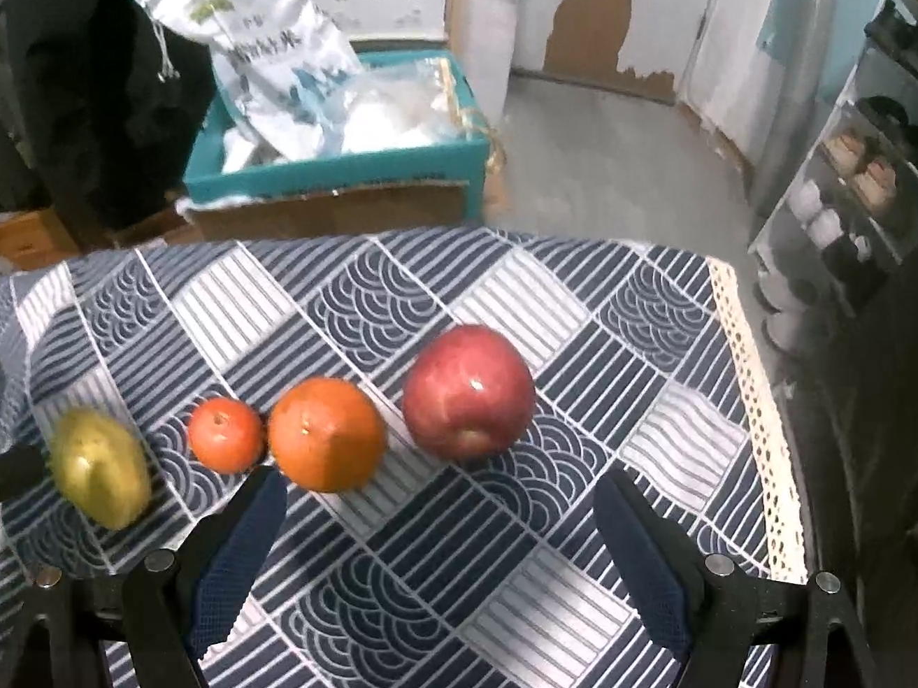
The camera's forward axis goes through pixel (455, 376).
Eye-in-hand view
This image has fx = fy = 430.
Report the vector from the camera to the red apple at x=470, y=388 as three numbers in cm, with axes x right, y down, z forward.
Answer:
1.5, 1.3, 20.2
